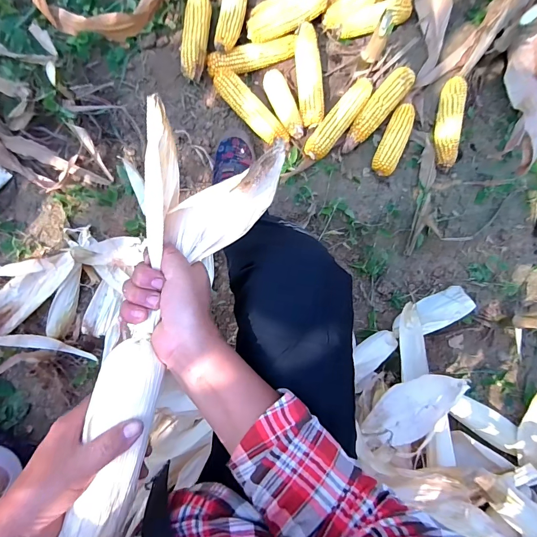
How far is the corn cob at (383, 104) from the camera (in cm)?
78.5
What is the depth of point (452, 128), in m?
0.781
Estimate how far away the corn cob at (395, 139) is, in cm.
78.2
